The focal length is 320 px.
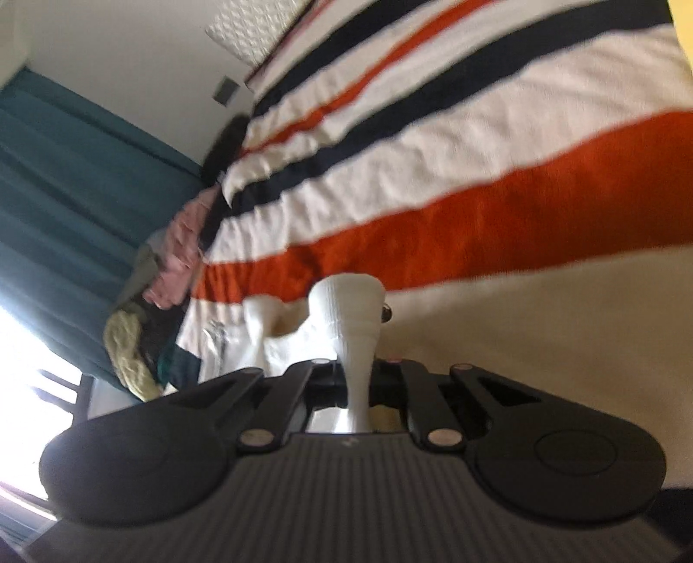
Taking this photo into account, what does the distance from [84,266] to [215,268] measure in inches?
51.09

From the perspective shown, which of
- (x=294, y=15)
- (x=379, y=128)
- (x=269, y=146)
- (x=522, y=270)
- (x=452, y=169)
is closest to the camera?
(x=522, y=270)

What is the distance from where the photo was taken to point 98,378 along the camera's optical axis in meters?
1.191

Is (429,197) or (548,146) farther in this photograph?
(429,197)

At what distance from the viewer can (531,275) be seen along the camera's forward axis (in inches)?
6.54

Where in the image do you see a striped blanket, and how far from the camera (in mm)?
[434,174], 275 mm

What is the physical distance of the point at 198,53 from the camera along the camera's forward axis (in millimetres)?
1055

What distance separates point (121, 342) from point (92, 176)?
0.977 metres

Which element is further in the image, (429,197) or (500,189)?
(429,197)

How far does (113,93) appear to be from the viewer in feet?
4.136

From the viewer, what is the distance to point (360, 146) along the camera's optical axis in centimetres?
40.6

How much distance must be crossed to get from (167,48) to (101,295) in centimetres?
126.9

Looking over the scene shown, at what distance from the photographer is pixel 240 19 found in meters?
0.854

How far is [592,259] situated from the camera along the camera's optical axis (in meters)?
0.138

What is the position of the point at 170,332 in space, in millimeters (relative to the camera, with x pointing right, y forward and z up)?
(-759, 1174, -261)

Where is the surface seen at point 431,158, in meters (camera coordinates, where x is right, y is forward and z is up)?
(0.073, 0.285, 0.105)

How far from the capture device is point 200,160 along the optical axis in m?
1.777

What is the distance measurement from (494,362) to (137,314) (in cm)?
151.5
